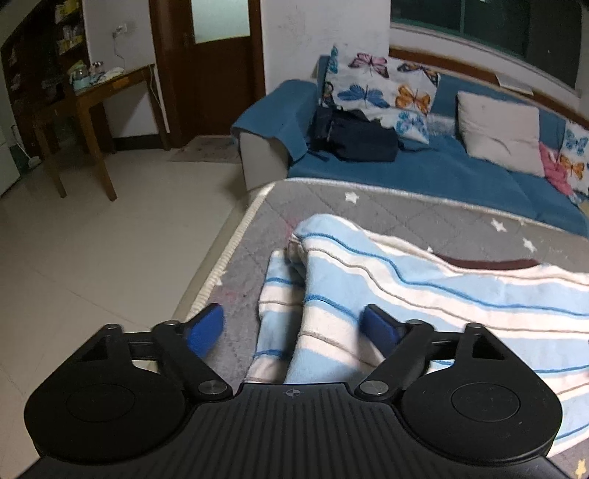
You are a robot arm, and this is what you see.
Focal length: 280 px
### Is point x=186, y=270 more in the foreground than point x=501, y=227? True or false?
false

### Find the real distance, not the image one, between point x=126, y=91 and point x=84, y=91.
73.4 centimeters

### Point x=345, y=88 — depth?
124.7 centimeters

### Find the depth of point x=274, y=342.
18.9 centimeters

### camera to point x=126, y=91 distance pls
175.3 centimeters

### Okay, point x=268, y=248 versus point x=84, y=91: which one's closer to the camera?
point x=268, y=248

